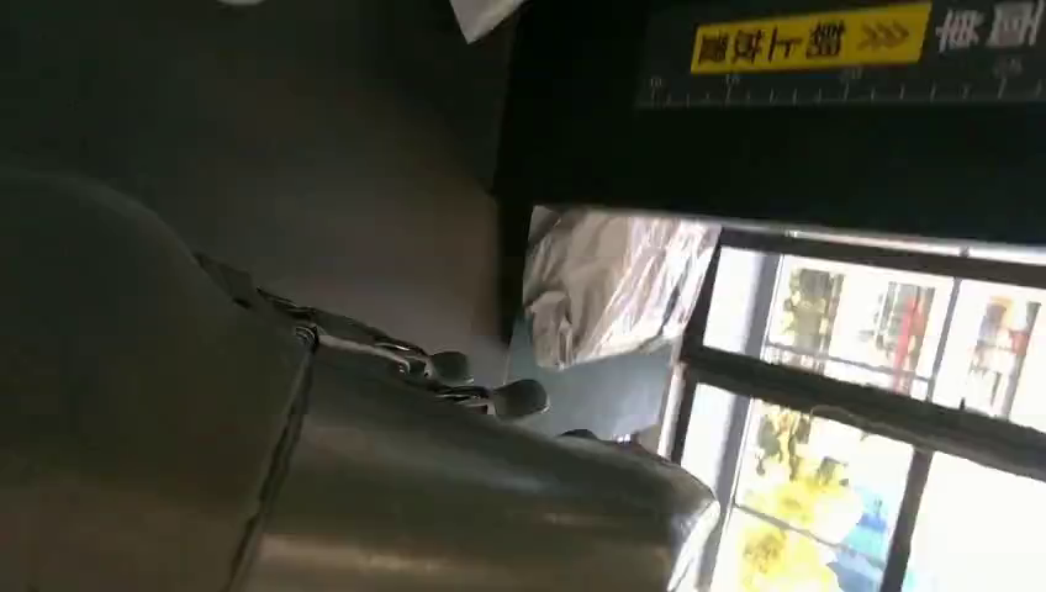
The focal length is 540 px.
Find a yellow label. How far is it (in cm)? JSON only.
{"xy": [870, 36], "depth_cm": 20.8}
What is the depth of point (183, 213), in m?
0.215
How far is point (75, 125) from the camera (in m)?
0.179
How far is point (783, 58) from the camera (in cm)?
23.0
